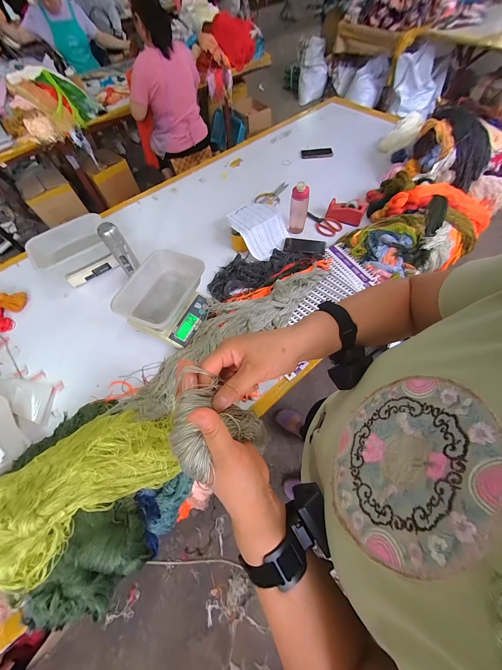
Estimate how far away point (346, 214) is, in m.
1.021
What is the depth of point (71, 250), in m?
0.877
